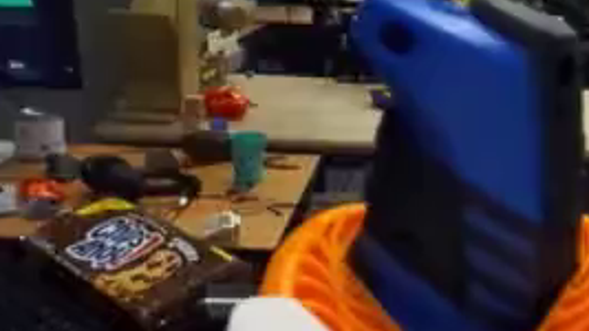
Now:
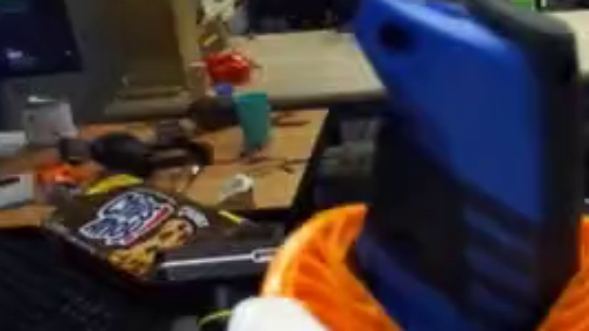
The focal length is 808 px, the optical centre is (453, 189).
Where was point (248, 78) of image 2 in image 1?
[243, 116]
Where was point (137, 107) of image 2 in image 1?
[130, 131]
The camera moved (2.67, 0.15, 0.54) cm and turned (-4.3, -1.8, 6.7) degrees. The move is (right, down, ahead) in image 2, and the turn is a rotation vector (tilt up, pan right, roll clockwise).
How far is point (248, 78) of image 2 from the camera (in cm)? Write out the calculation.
In image 1: (243, 116)
Lens distortion: small
Corrected for the turn = (243, 116) rotated by (4.3, 1.8, -6.7) degrees = (258, 79)
Parallax in x = 258 - 248 = 10 px
Pixels from centre = 258 - 453 = -195 px
Depth = (focal length * move right - pixels from centre * move ahead) / parallax = (808 * 2.67 - (-195) * 0.54) / 10 = (2157.36 - (-105.3)) / 10 = 2262.66 / 10 = 226.3 cm
